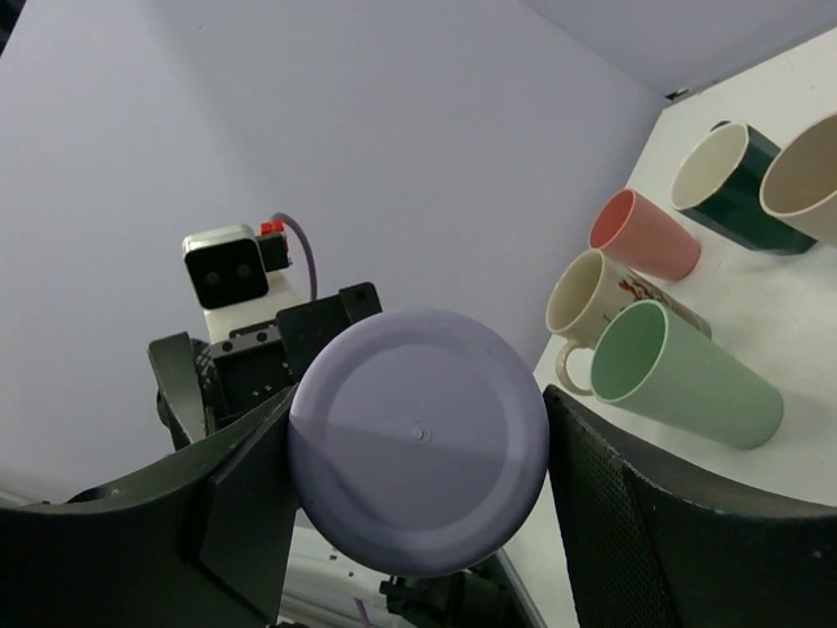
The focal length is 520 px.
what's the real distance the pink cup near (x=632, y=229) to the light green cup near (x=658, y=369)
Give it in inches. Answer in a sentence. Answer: From the pink cup near (x=632, y=229) to the light green cup near (x=658, y=369) it is 9.3 in.
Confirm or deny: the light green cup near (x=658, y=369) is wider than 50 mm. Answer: yes
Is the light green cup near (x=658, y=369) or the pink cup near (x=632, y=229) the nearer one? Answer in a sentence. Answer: Between the light green cup near (x=658, y=369) and the pink cup near (x=632, y=229), the lens is nearest to the light green cup.
